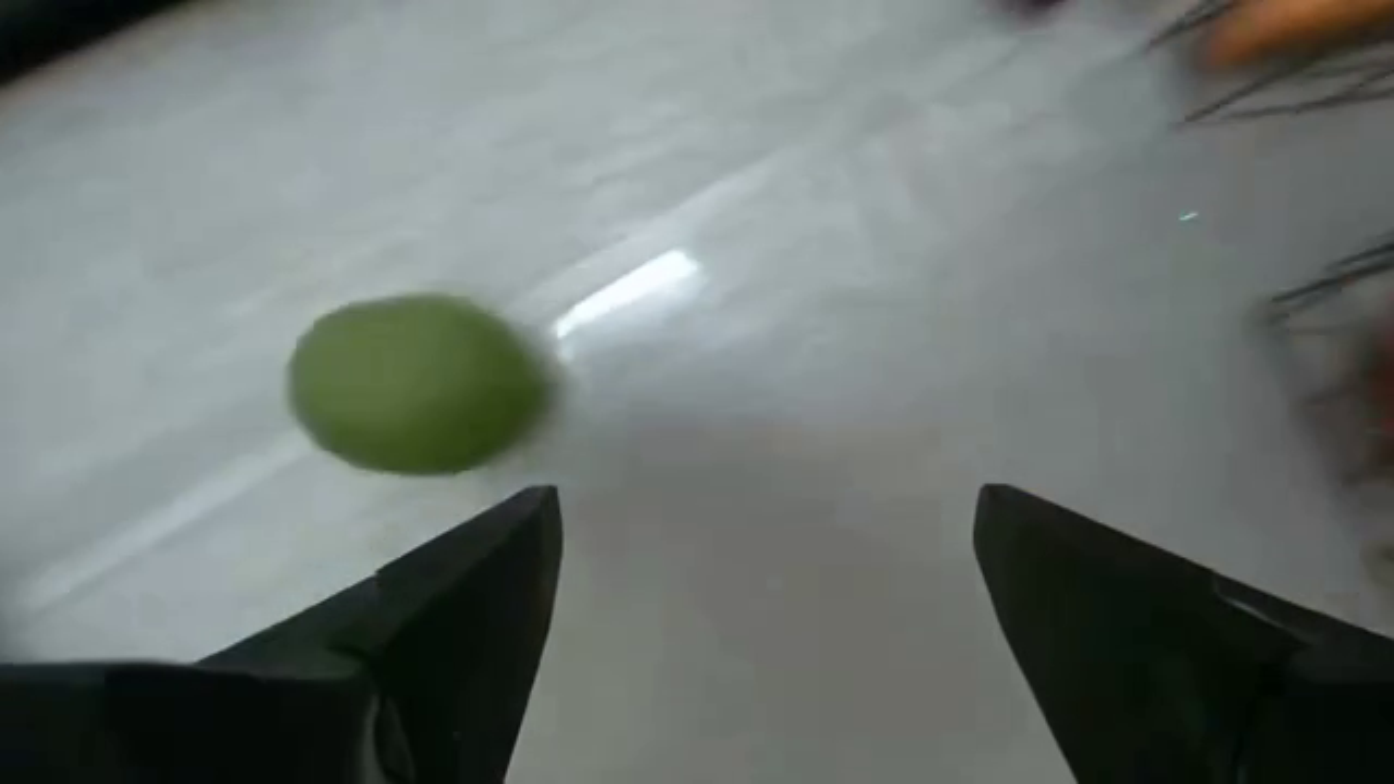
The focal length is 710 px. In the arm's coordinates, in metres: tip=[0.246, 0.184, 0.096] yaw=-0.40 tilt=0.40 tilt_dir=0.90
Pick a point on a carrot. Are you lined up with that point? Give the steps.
Carrot: at (1303, 31)
Where the gripper would land: (701, 477)
Gap right in the image ≈ 0.171 m
Gap up in the image ≈ 0.129 m
Image right, in the arm's axes = (cos(yaw), sin(yaw)) = (cos(-0.40), sin(-0.40)) = (0.921, -0.389)
Image up, in the arm's axes = (-sin(yaw), cos(yaw)) = (0.389, 0.921)
Move = gap right × image right + gap up × image up = 0.171 × (0.921, -0.389) + 0.129 × (0.389, 0.921) = (0.208, 0.052) m
New position = tip + move = (0.246, 0.184) + (0.208, 0.052) = (0.454, 0.236) m
Distance to move = √(0.208² + 0.052²) = 0.214 m
Lined up (within 0.02 m)? 0.214 ≥ 0.02, so no
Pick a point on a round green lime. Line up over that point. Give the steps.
Round green lime: at (419, 380)
Where the gripper would land: (701, 477)
Gap right in the image ≈ -0.069 m
Gap up in the image ≈ 0.026 m
Image right, in the arm's axes = (cos(yaw), sin(yaw)) = (cos(-0.40), sin(-0.40)) = (0.921, -0.389)
Image up, in the arm's axes = (-sin(yaw), cos(yaw)) = (0.389, 0.921)
Move = gap right × image right + gap up × image up = -0.069 × (0.921, -0.389) + 0.026 × (0.389, 0.921) = (-0.053, 0.051) m
New position = tip + move = (0.246, 0.184) + (-0.053, 0.051) = (0.193, 0.235) m
Distance to move = √((-0.053)² + 0.051²) = 0.074 m
Already lined up (within 0.02 m)? 0.074 ≥ 0.02, so no
